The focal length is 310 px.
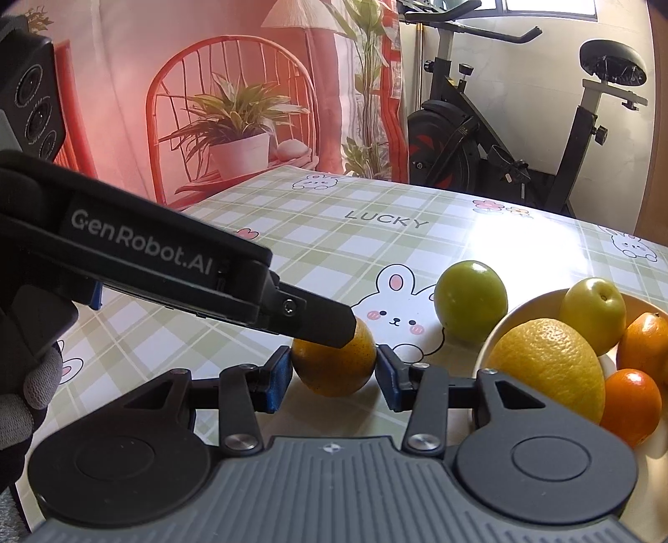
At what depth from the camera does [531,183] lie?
2.595 feet

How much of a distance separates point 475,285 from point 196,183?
0.60 metres

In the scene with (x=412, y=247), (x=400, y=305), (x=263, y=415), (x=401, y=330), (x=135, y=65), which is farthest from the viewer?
(x=135, y=65)

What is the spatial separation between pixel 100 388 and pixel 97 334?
0.07 meters

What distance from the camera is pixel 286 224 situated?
1.115ft

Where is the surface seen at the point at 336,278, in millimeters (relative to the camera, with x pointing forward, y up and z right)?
(245, -2, 4)

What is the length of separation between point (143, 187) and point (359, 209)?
454mm

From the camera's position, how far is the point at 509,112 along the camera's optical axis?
1.00 metres

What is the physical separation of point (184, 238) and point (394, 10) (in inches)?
46.23

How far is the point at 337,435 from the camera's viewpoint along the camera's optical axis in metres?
0.14

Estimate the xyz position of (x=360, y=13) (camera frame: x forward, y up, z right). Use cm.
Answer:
(67.6, 77.2, 8.6)

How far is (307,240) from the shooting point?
0.999ft

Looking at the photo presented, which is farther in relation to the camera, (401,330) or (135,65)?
(135,65)

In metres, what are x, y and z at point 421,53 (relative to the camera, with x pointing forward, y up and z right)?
(1.175, 1.068, 0.435)

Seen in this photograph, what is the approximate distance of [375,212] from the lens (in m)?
0.34

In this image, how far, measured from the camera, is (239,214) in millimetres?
384

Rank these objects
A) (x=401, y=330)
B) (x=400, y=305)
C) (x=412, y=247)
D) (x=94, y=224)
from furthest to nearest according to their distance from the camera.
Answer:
(x=412, y=247) → (x=400, y=305) → (x=401, y=330) → (x=94, y=224)

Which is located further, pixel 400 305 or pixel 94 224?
pixel 400 305

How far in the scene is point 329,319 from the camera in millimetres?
114

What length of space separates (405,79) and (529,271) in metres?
1.23

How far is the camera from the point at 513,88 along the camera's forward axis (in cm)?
92.0

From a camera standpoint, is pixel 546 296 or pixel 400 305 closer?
pixel 546 296

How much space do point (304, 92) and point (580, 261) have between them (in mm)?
668
